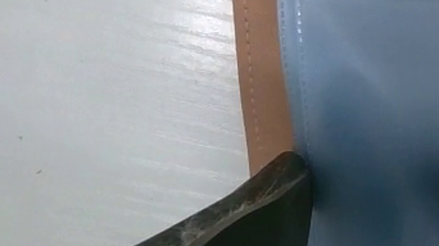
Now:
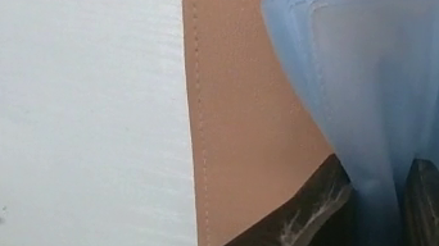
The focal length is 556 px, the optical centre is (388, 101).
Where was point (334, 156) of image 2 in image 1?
on the gripper
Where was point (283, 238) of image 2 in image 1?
on the gripper
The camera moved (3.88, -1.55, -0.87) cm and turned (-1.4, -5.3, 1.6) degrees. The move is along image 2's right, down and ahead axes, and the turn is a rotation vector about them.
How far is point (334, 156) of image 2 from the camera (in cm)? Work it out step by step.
Match in image 1: it moves with the camera, so can't triangulate
Depth ≈ 13.9 cm
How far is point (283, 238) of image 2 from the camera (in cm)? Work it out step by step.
Match in image 1: it moves with the camera, so can't triangulate
Depth ≈ 8.7 cm
